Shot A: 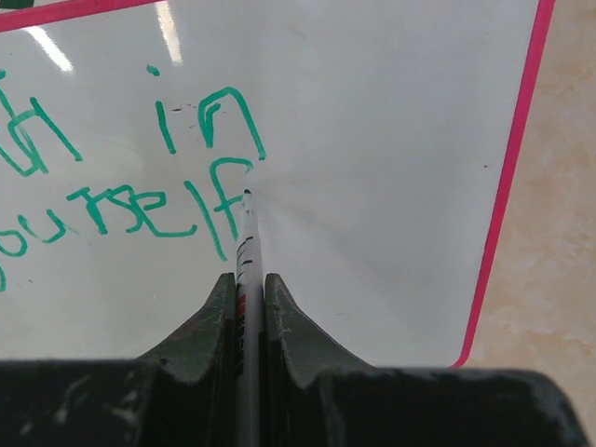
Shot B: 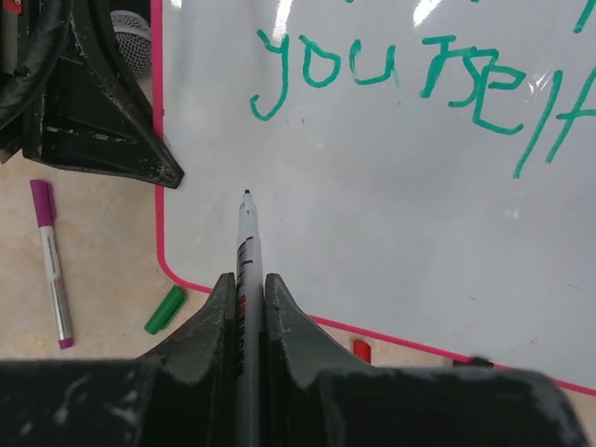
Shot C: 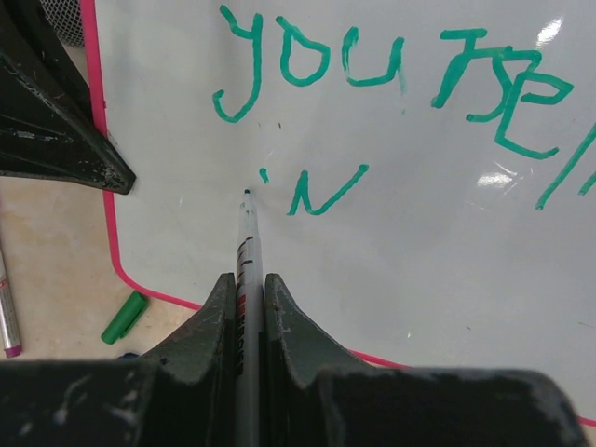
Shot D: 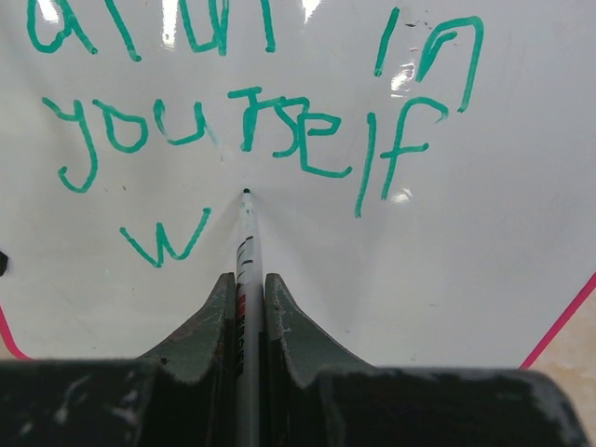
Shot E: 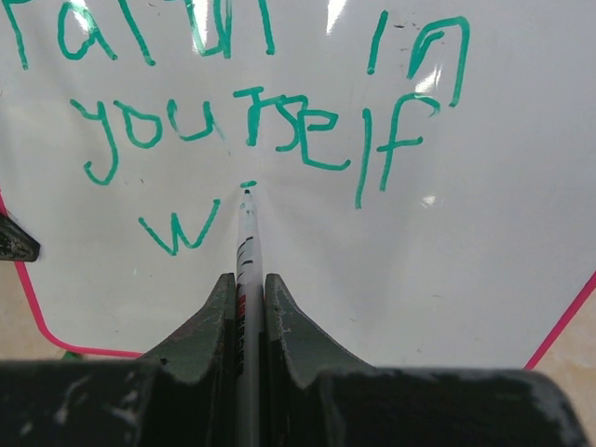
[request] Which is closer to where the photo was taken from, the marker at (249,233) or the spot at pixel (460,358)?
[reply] The marker at (249,233) sits closer.
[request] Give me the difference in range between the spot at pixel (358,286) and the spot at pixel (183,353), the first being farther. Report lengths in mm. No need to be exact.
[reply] Something like 176 mm.
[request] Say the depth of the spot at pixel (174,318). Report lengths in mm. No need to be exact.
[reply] Close to 261 mm.
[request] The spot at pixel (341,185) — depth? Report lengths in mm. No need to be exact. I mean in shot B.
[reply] It's about 234 mm away.
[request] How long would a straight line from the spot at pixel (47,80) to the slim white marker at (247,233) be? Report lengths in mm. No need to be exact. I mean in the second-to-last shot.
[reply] approx 101 mm
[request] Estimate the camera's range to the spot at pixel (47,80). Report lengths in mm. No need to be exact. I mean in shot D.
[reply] Close to 152 mm.
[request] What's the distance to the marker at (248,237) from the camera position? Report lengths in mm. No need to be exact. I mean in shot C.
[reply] I'd say 164 mm.
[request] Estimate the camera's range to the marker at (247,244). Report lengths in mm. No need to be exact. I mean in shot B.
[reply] Its depth is about 161 mm.
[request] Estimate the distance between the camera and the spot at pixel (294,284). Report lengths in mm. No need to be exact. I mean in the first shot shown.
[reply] 236 mm, roughly.
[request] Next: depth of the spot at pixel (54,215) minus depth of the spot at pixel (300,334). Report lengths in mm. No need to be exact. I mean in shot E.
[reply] The gap is 128 mm.
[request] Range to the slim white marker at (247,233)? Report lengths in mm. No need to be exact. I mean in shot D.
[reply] Approximately 168 mm.
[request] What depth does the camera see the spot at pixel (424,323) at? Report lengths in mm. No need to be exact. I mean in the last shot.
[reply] About 267 mm.
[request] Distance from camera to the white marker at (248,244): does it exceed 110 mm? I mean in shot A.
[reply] yes
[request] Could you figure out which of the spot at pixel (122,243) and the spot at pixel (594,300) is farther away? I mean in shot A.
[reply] It's the spot at pixel (594,300).
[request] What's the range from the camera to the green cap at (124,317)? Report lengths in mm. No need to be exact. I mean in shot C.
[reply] Maybe 271 mm.
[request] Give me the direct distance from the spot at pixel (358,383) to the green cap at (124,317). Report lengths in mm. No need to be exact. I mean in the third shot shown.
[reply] About 275 mm, straight-line.
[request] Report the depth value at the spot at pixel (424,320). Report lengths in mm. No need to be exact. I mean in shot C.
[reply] It's 235 mm away.
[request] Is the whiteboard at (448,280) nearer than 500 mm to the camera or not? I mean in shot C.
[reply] yes
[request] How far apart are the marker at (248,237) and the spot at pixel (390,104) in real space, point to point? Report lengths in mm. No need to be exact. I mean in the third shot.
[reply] Somewhere around 76 mm.
